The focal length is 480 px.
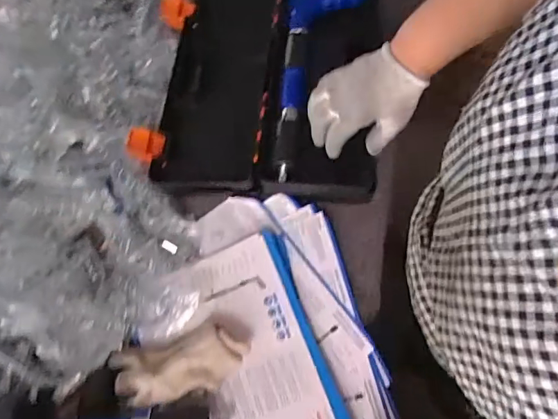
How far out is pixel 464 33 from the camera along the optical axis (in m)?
0.44

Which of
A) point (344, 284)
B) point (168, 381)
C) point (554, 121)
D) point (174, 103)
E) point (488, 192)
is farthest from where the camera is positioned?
point (174, 103)

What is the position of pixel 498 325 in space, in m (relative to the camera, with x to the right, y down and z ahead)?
(0.120, 0.063, 0.260)

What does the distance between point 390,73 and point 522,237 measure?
0.992 ft

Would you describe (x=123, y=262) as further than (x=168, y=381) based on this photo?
Yes

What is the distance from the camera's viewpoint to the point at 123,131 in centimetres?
66.1

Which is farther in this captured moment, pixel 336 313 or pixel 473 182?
pixel 336 313

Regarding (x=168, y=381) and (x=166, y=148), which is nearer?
(x=168, y=381)

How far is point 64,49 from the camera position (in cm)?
70.0

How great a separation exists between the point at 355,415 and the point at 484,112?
1.226 feet

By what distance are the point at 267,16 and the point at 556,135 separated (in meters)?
0.56

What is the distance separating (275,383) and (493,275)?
13.16 inches

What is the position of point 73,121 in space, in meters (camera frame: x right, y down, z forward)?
(-0.274, -0.117, 0.644)

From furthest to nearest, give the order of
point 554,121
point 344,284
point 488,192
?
point 344,284
point 488,192
point 554,121

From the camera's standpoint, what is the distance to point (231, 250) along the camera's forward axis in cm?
59.8

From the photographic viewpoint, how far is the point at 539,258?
0.23 metres

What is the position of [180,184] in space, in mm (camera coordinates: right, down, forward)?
(-125, -33, 616)

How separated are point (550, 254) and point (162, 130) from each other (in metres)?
0.52

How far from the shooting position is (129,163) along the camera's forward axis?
63.4cm

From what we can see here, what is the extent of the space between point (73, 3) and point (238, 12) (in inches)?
9.56

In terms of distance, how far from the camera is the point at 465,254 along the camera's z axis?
0.29 metres

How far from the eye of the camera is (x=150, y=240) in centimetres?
58.7

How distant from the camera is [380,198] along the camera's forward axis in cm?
60.4
